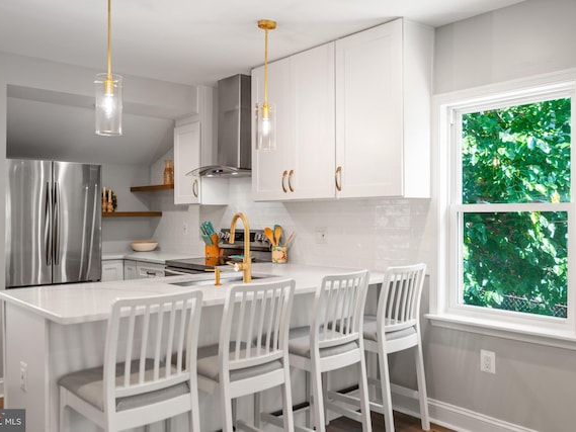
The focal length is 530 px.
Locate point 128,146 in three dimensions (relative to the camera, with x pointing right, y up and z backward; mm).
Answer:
(-1738, 759, -5714)

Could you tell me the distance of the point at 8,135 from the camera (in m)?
4.93

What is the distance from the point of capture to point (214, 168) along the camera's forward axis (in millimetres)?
4553

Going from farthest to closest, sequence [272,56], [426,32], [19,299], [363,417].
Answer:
[272,56] → [426,32] → [363,417] → [19,299]

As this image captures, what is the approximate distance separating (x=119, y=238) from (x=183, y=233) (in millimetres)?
838

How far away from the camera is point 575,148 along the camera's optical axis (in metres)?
2.85

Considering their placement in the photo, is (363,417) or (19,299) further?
(363,417)

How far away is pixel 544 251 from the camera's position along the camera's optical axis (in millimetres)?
3062

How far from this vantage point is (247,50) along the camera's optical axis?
153 inches

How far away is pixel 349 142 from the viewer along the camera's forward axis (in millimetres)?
3593

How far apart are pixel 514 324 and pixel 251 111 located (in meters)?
2.65

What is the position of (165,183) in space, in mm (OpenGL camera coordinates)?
(-1327, 351, -5702)

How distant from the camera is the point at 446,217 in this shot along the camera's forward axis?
346cm

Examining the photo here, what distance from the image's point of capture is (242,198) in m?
5.01

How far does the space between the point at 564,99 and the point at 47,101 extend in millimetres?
3923

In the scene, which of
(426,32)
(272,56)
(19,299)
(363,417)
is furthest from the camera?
(272,56)

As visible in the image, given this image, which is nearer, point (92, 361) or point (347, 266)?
point (92, 361)

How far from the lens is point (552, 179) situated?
3033mm

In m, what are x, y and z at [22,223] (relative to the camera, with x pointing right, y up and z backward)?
(-2.12, -0.06, -4.20)

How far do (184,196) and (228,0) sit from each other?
2566 millimetres

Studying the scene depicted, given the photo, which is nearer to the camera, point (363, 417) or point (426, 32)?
point (363, 417)

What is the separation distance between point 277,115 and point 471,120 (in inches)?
57.5

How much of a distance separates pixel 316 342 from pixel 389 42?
1.92m
